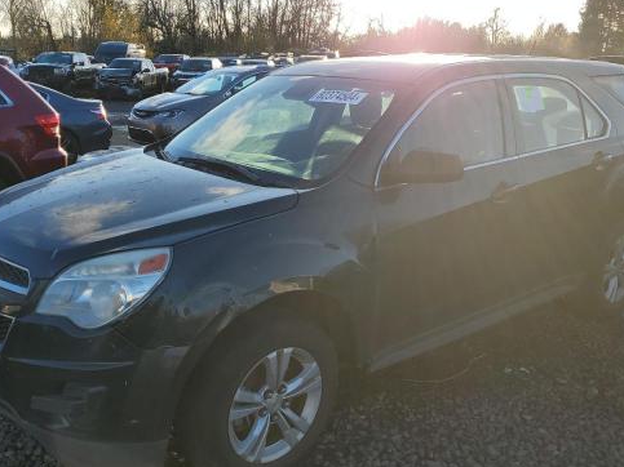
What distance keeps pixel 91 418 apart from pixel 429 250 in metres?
1.71

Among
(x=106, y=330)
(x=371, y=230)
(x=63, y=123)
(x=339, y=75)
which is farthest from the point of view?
(x=63, y=123)

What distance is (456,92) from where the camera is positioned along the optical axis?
3.30 m

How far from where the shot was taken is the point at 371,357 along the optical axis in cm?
294

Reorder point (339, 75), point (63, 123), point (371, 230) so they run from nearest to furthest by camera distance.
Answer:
point (371, 230)
point (339, 75)
point (63, 123)

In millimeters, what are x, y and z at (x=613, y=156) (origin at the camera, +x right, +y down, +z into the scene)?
(1969, -502, 4145)

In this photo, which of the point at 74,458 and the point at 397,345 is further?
the point at 397,345

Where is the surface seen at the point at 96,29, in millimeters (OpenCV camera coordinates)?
(-20167, -19115, 58491)

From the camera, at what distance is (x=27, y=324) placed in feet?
7.30

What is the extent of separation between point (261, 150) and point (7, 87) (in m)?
3.49

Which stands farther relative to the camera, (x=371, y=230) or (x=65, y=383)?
(x=371, y=230)

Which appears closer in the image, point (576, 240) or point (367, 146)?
point (367, 146)

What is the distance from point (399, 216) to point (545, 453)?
1.35 m

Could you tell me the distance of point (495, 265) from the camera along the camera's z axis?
11.3ft

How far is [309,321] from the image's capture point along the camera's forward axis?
8.70 ft

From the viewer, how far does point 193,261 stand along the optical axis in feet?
7.48

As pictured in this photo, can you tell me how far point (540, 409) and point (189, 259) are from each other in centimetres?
219

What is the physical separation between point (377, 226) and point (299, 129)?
828mm

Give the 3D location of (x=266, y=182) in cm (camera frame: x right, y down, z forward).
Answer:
(-21, -23, 285)

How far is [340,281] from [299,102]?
1.32 m

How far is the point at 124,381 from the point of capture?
7.11 ft

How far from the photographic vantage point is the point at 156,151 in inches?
144

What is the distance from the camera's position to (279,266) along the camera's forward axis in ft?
8.01
